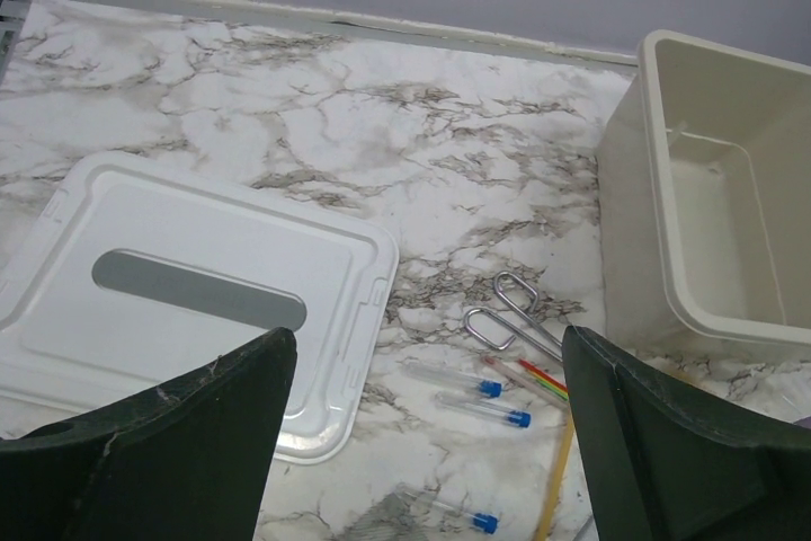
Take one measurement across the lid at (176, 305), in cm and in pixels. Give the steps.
Physical size ~ 28.9 cm
Opposite edges: (13, 260), (370, 359)
Apparent size = sqrt((370 - 13)**2 + (359 - 260)**2) = 370 px
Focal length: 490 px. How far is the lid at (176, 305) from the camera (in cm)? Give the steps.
Distance from the camera = focal length * physical size / apparent size = 490 * 28.9 / 370 = 38.3 cm
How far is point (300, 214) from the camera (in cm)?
44.1
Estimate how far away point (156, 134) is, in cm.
45.7
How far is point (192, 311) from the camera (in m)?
0.389
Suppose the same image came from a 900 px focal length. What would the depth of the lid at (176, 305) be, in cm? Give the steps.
Distance from the camera = focal length * physical size / apparent size = 900 * 28.9 / 370 = 70.3 cm
